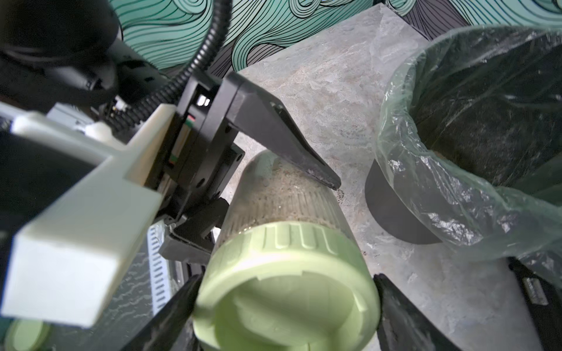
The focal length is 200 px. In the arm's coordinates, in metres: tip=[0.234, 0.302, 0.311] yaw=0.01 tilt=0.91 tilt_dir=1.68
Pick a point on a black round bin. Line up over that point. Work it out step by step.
Black round bin: at (474, 121)
Spot straight below the gripper: (287, 285)
Offset right in the image ≈ 0.264 m
Offset up in the image ≈ 0.203 m
Image right, in the arm's axes = (cos(yaw), sin(yaw)) = (cos(0.01), sin(0.01)) = (1.000, 0.010)
Image up, in the arm's axes = (-sin(yaw), cos(yaw)) = (-0.010, 1.000)
Move = offset right · image right + offset up · image up = 0.264 · (1.000, 0.010) + 0.203 · (-0.010, 1.000) = (0.262, 0.206) m
Goal = tip + move = (0.234, 0.302) + (0.262, 0.206) = (0.496, 0.508) m
Length of the move = √(0.262² + 0.206²) = 0.333 m
Lined up to begin with (within 0.02 m)? 0.333 ≥ 0.02, so no
